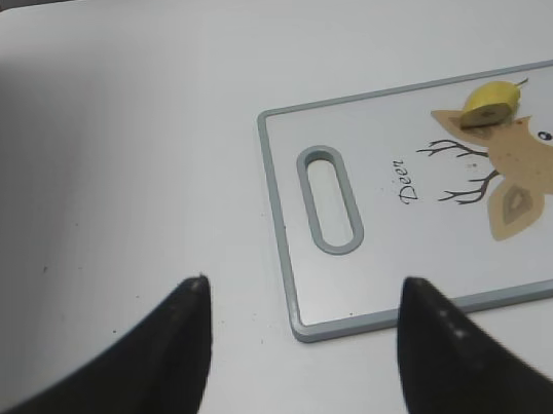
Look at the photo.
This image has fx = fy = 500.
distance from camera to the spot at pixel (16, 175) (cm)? 45.9
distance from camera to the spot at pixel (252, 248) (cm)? 39.5
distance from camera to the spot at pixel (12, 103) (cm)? 51.8
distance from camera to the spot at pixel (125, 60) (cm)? 54.8
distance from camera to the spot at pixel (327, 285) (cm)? 36.7
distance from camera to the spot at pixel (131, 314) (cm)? 37.1
